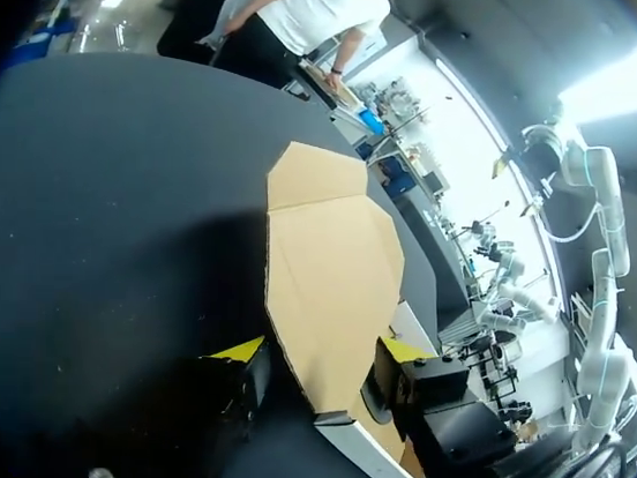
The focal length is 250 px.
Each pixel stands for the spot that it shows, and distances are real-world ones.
range the spot at 280,353 to the spot at 462,118 ... 190.9 inches
range the spot at 220,264 to the spot at 414,368 ... 6.0 inches
range the spot at 305,346 to the spot at 368,68 ... 188.8 inches
further back: the spot at 414,368 or the spot at 305,346 ... The spot at 305,346
nearer the camera, the spot at 220,264 or the spot at 462,118 ... The spot at 220,264
farther object (the spot at 148,319 | the spot at 280,353) ... The spot at 280,353
distance from camera to the spot at 368,68 ... 141.1 inches
